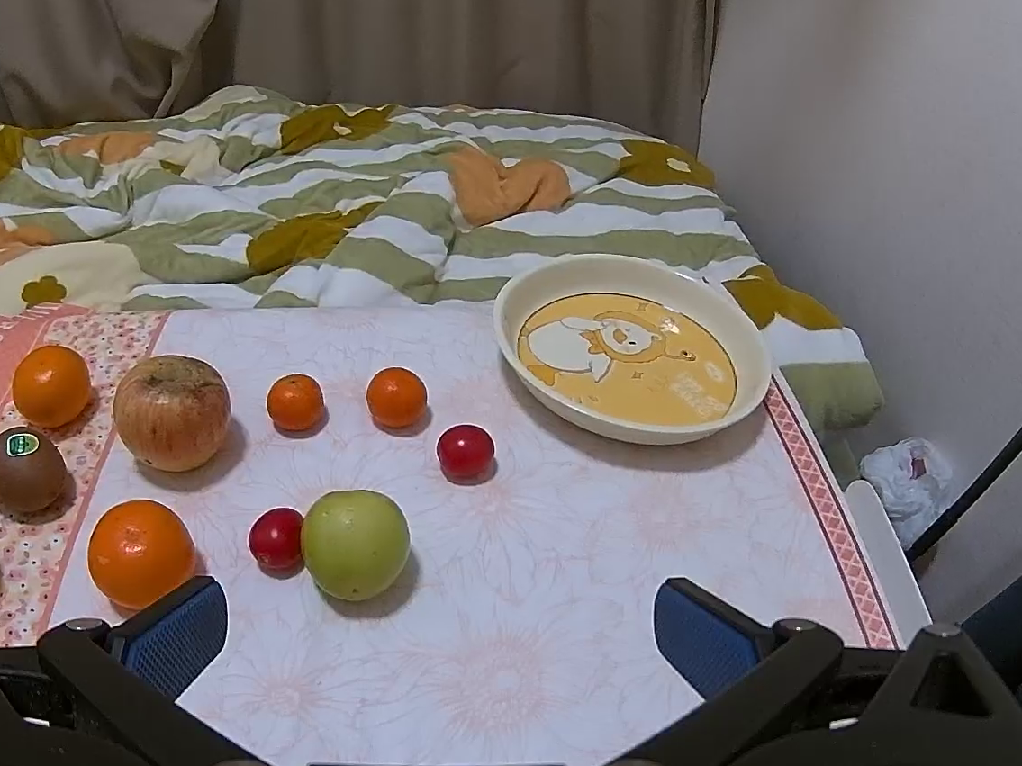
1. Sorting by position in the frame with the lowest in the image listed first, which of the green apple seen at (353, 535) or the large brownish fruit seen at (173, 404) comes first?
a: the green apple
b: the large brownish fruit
a
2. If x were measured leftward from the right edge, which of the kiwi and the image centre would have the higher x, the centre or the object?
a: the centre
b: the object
b
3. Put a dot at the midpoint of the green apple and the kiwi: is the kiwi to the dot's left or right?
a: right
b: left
b
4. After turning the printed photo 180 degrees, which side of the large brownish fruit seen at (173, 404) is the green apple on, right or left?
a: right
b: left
b
